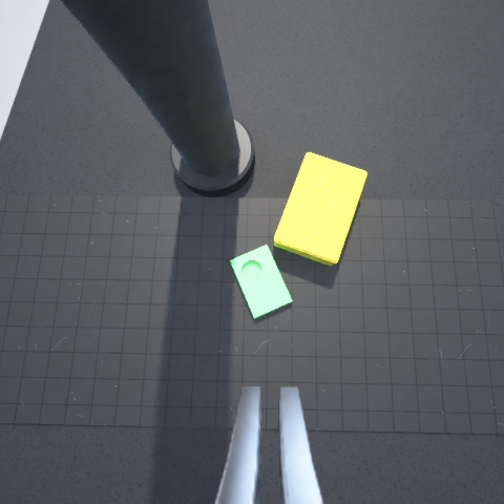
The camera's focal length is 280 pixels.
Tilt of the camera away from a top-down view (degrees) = 11
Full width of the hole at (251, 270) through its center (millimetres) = 21
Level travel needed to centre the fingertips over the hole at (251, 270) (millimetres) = 76
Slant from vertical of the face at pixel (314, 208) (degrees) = 90
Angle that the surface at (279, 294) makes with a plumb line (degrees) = 90
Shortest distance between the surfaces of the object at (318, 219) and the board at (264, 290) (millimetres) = 6
